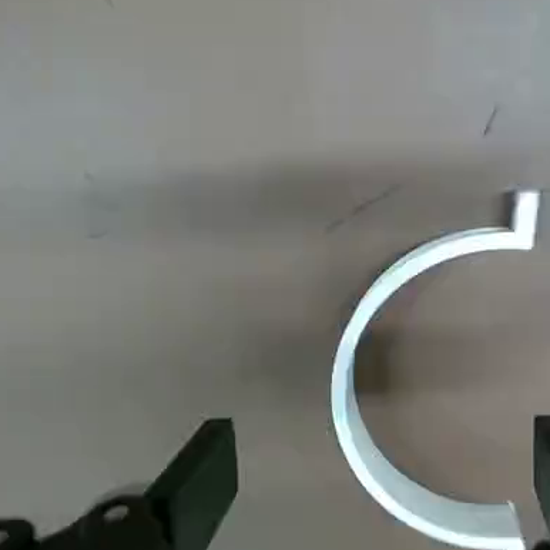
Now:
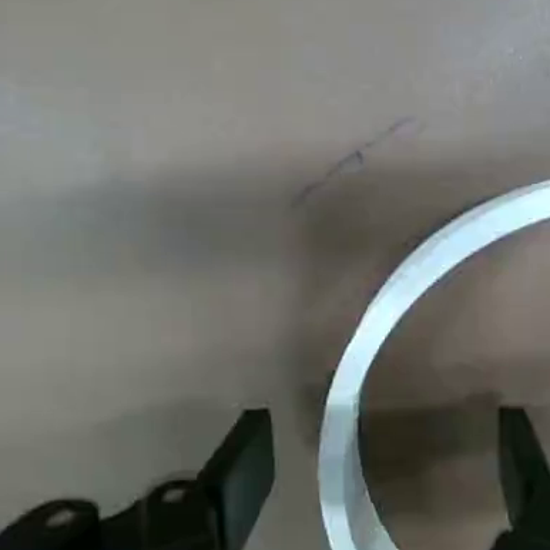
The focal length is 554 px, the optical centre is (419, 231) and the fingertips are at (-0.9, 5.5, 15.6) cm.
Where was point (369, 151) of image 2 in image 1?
[370, 205]
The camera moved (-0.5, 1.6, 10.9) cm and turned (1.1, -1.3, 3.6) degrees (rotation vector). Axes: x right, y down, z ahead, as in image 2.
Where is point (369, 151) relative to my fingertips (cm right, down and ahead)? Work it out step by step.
Match in image 1: (370, 205)
Lens distortion: small
Without the rotation = (370, 205) rotated by (-1.1, 1.3, -3.6) degrees = (381, 218)
Shift in y = 218 − 151 = 67 px
Pixels from centre = 218 − 231 = -13 px
Depth = (focal length × move down − pixels from centre × move ahead) / shift = (554 × 1.6 − (-13) × 10.9) / 67 = (886.4 − (-141.7)) / 67 = 1028.1 / 67 = 15.3 cm
Right of the camera = (x − centre x) × depth / focal length = (369 − 419) × 15.3 / 554 = -1.4 cm
Down from the camera = (y − centre y) × depth / focal length = (151 − 231) × 15.3 / 554 = -2.2 cm
Offset = (right, down, depth) − fingertips = (-1.4, -2.2, 15.3) − (-0.9, 5.5, 15.6) = (-0.5, -7.7, -0.3) cm
If I closed now, would that point be between the fingertips? no
